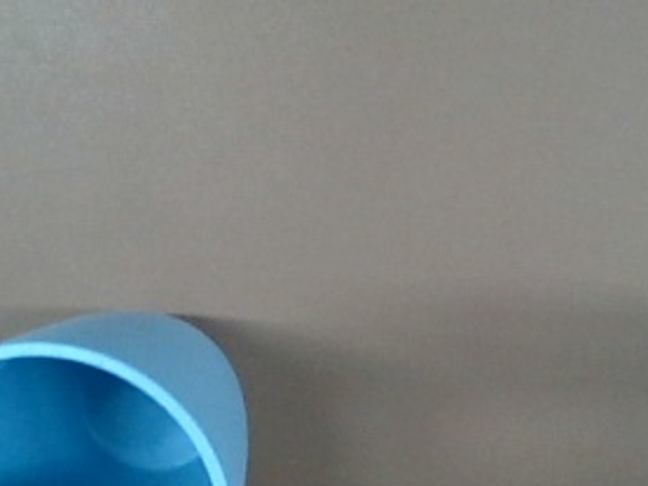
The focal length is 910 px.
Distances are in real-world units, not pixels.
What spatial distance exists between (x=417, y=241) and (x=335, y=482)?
83mm

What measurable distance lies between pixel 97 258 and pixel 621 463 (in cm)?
18.1

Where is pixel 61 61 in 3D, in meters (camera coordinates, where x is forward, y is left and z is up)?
(0.281, 0.081, 0.056)

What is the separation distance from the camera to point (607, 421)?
28.8cm

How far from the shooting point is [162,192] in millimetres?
285

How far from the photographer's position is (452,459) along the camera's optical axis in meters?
0.290

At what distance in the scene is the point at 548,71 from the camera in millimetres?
277

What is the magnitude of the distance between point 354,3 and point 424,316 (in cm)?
9.9

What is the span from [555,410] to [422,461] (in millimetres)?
46

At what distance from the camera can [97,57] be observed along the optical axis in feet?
0.922

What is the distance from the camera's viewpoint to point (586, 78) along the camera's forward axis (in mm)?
277

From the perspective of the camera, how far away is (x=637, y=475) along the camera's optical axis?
0.948 feet

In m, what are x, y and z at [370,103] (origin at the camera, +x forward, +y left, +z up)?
(0.280, -0.014, 0.042)

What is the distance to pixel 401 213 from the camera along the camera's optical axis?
0.928 feet

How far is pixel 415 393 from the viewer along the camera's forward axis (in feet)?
0.947

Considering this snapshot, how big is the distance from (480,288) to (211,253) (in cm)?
8.5

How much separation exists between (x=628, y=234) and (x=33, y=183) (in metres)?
0.187

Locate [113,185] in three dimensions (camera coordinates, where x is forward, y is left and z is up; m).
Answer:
(0.285, 0.066, 0.018)
